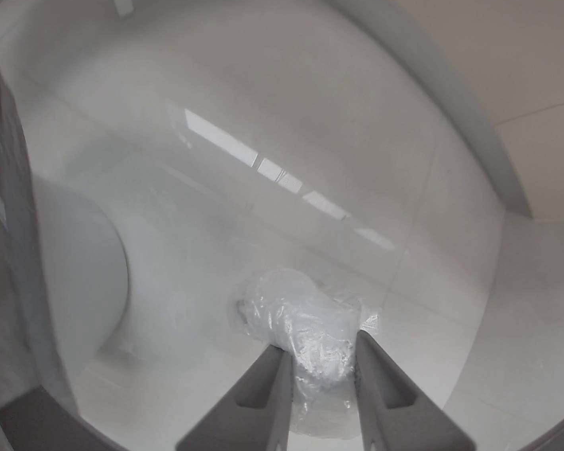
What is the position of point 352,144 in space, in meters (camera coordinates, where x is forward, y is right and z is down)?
(0.305, 0.111, -0.132)

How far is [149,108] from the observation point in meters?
0.23

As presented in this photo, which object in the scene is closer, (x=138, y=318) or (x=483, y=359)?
(x=138, y=318)

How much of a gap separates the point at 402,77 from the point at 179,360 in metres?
0.65

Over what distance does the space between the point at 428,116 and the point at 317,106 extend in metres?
0.30

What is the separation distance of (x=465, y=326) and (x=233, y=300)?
61.9 centimetres

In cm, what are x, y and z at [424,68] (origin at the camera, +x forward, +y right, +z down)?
(32.0, 30.5, -36.0)

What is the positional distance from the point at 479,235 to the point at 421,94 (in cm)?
42.5

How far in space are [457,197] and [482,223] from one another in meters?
0.18

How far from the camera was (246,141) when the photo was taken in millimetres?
262

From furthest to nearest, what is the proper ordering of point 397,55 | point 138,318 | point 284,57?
point 397,55 → point 284,57 → point 138,318

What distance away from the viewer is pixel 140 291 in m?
0.23

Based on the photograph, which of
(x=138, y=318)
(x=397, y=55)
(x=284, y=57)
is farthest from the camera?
(x=397, y=55)

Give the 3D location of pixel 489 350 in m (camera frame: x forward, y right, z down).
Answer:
(0.360, 0.600, 0.389)

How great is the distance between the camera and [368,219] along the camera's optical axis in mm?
312

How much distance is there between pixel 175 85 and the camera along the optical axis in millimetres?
234

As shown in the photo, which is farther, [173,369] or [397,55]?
[397,55]

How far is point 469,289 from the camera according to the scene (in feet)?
1.33

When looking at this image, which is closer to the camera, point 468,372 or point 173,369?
point 173,369

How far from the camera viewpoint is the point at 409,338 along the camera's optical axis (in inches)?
13.22

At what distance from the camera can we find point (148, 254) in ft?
0.77

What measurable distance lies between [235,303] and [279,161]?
0.19m

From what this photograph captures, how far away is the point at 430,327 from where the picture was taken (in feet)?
1.17
